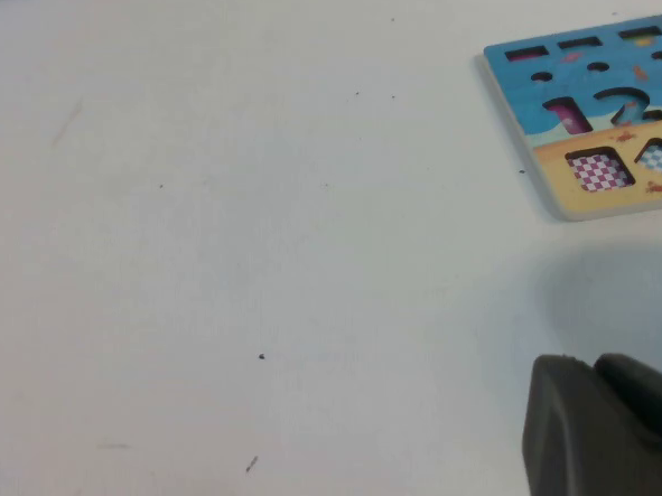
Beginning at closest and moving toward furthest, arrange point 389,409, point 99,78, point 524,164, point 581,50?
point 389,409, point 524,164, point 581,50, point 99,78

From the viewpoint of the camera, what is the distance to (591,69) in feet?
1.37

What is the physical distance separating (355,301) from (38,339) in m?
0.15

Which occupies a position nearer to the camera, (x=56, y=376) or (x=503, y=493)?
(x=503, y=493)

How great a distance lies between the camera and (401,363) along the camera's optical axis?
0.28m

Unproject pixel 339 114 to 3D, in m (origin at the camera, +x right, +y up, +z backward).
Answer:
(0.006, 0.085, -0.436)

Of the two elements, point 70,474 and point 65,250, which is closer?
point 70,474

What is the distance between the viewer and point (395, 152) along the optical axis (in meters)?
0.39

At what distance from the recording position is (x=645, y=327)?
0.27 metres

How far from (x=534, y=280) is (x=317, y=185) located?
13.7cm

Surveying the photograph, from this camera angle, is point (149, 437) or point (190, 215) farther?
point (190, 215)

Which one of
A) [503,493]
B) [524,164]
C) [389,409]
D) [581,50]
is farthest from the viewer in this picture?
[581,50]

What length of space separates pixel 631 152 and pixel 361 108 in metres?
0.17

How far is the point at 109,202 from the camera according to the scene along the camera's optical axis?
40.1cm

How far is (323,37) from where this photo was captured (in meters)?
0.53

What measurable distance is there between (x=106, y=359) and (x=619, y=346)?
0.22m

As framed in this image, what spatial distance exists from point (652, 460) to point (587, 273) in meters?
0.23

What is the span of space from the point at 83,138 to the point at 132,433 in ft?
0.85

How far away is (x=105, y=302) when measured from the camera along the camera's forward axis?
33.6cm

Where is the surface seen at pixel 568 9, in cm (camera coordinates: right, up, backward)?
(16.8, 16.9, -49.1)

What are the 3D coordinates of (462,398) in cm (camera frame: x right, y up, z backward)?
(5.0, -5.7, -25.9)

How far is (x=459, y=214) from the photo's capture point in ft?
1.12

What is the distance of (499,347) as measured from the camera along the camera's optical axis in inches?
10.82
